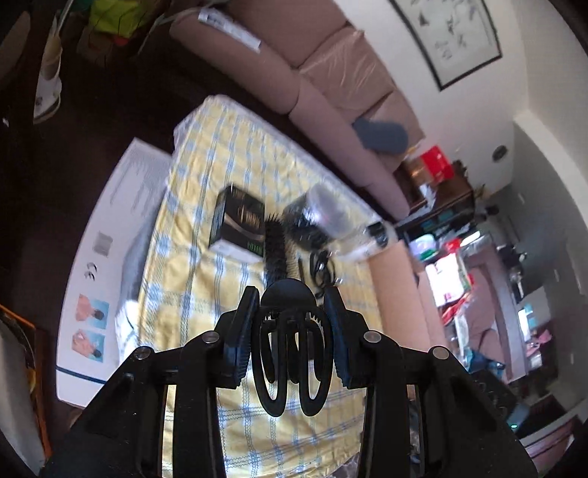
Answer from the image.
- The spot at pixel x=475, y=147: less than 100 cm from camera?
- no
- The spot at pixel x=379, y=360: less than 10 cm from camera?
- yes
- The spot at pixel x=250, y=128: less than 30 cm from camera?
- no
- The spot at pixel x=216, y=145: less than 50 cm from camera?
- yes
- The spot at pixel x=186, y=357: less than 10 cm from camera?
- yes
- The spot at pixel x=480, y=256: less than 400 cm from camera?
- yes
